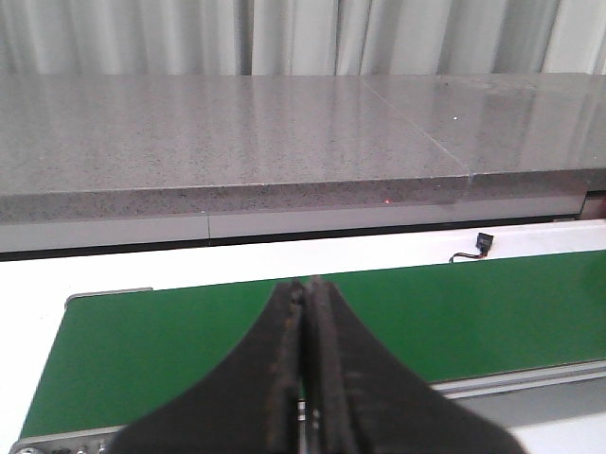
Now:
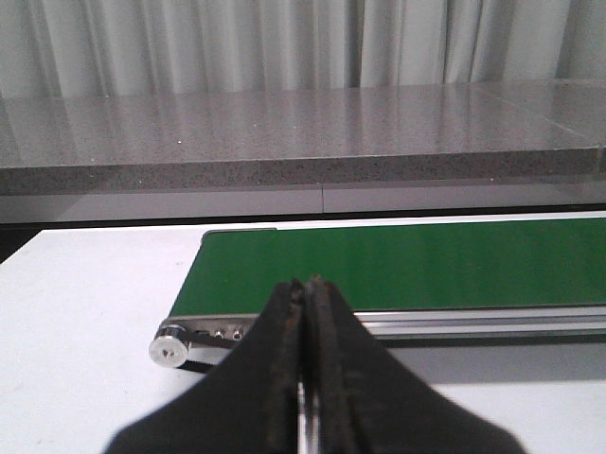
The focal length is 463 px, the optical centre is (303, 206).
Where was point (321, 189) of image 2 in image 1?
[206, 216]
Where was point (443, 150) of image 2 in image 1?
[330, 177]
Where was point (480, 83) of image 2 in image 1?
[369, 78]
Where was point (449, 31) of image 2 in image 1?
[341, 21]
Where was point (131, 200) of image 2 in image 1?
out of view
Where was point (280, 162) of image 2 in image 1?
[160, 191]
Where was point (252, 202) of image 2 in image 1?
[130, 231]
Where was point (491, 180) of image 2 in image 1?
[374, 205]
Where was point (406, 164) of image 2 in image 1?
[294, 192]
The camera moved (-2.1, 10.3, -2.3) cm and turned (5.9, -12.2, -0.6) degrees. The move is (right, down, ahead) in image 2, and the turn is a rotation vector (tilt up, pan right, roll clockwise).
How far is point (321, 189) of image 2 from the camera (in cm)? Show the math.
Match in image 1: (206, 216)
Lens distortion: small
With the camera's turn undone = (206, 216) rotated by (-5.9, 12.2, 0.6) degrees = (305, 263)
Shift in y = 263 − 189 = 74 px
Pixels from centre = 263 − 206 = 57 px
Depth = (focal length × move down − pixels from centre × move ahead) ÷ shift = (463 × 10.3 − 57 × (-2.3)) ÷ 74 = (4768.9 − (-131.1)) ÷ 74 = 4900 ÷ 74 = 66.2 cm
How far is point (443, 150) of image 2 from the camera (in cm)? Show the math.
Match in image 1: (330, 177)
Lens distortion: small
With the camera's turn undone = (330, 177) rotated by (-5.9, 12.2, 0.6) degrees = (432, 226)
Shift in y = 226 − 150 = 76 px
Pixels from centre = 226 − 206 = 20 px
Depth = (focal length × move down − pixels from centre × move ahead) ÷ shift = (463 × 10.3 − 20 × (-2.3)) ÷ 76 = (4768.9 − (-46)) ÷ 76 = 4814.9 ÷ 76 = 63.4 cm
